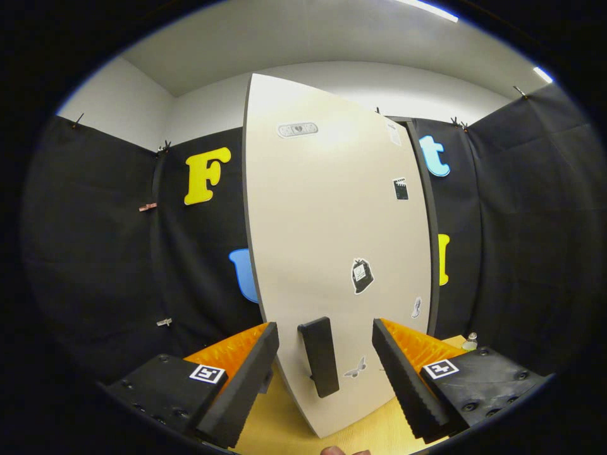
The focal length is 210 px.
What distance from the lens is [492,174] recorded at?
31.13 inches

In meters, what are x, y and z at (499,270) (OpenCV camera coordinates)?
(1.103, 0.266, 0.751)

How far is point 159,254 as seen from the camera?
39.99 inches

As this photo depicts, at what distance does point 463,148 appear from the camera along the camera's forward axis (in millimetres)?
946

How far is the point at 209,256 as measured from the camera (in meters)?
0.983

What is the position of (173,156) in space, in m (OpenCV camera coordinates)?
(-0.851, -0.530, 1.076)

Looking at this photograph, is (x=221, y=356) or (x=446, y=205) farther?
(x=446, y=205)

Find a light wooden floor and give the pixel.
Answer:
(356,436)

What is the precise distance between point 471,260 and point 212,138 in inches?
69.06

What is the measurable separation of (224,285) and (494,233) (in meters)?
1.538

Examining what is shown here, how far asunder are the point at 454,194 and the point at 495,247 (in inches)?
17.58

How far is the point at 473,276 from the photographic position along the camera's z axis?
0.908 m

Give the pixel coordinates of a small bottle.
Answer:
(470,342)

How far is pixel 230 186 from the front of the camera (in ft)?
3.253

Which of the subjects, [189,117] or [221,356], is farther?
[189,117]

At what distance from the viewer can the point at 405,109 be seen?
110.3 cm

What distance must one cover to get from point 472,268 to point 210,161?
1680 millimetres

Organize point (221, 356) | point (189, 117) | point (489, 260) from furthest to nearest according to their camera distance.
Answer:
point (189, 117)
point (489, 260)
point (221, 356)

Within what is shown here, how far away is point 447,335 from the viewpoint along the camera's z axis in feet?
3.019

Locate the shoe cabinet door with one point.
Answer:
(331,240)
